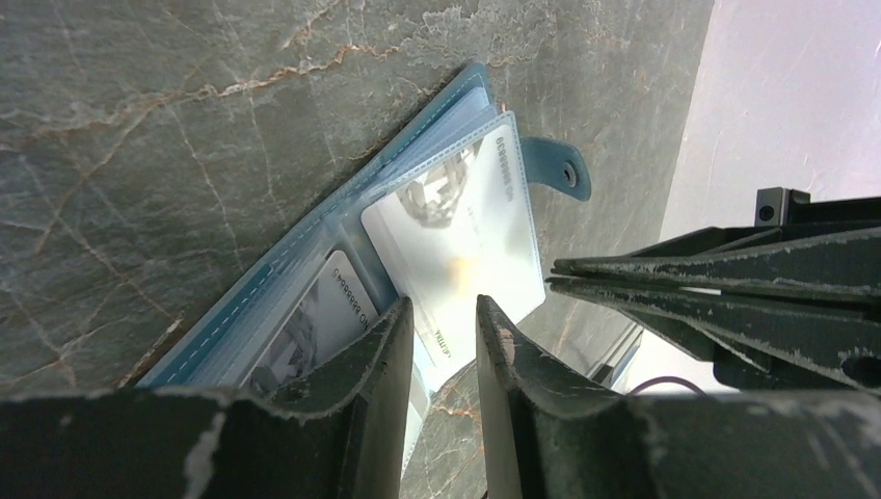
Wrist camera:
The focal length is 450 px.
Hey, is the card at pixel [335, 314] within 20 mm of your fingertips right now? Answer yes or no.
No.
